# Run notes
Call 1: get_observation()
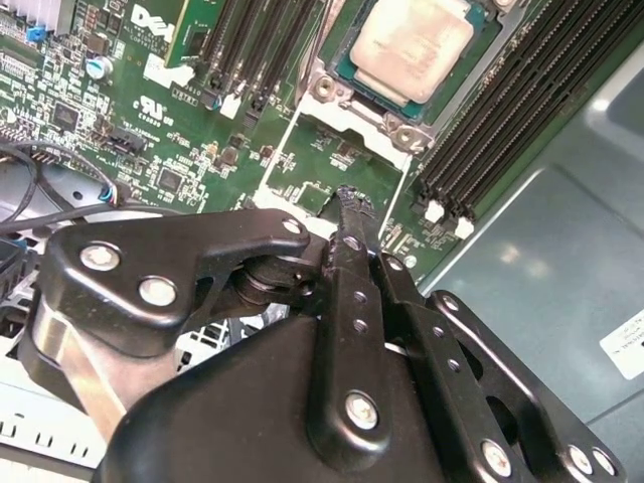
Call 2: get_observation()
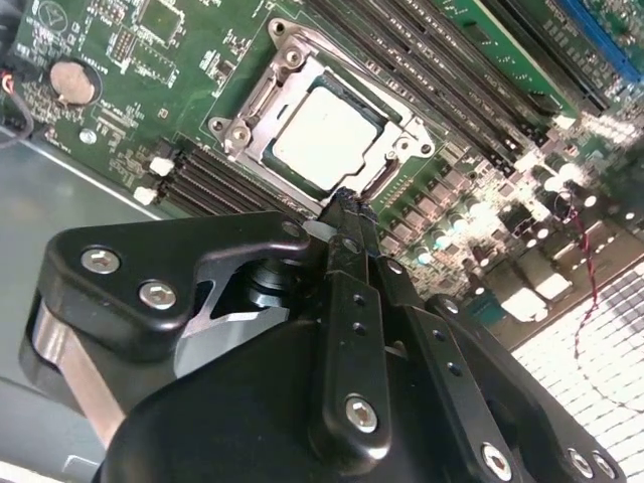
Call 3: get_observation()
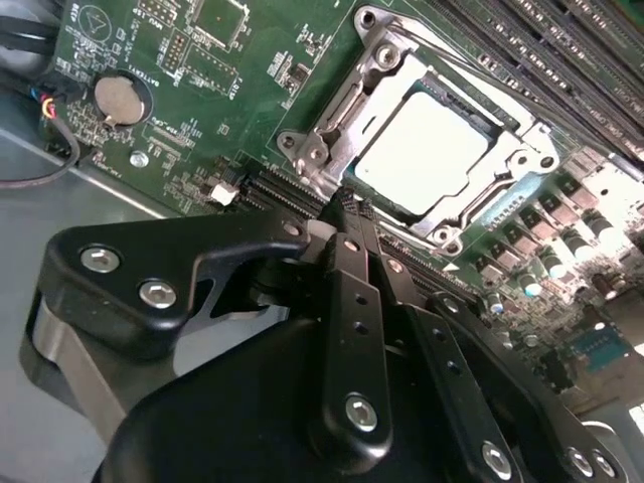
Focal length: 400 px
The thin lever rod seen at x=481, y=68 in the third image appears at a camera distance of 14.7 cm.
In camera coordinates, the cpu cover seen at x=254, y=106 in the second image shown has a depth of 19.3 cm.
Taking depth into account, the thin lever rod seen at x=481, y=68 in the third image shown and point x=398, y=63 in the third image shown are 3.1 cm apart.
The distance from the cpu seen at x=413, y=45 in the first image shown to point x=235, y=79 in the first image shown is 8.1 cm.
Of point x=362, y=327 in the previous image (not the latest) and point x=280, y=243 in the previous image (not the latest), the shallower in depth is point x=362, y=327 in the previous image (not the latest).
